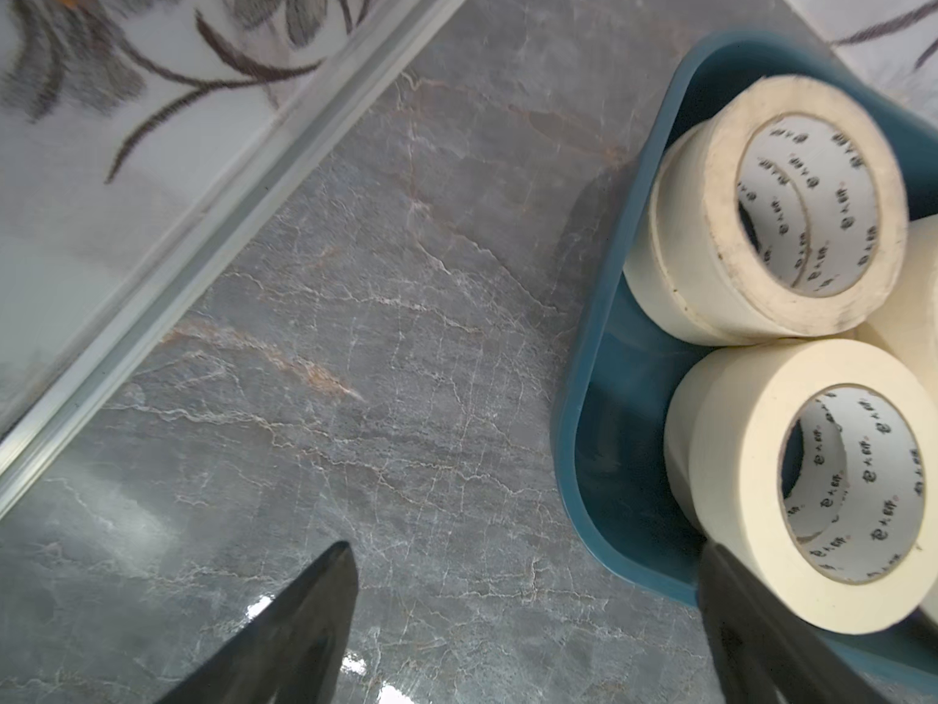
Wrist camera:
Is the roll at pixel (x=844, y=544) positioned to the left or right of the gripper in this frame?
Right.
What advance is still needed to bring the fingertips level with the roll at pixel (x=844, y=544)?
Around 7.4 cm.
how far from the tray at pixel (x=628, y=361) are the gripper tips right now
Around 16.8 cm.
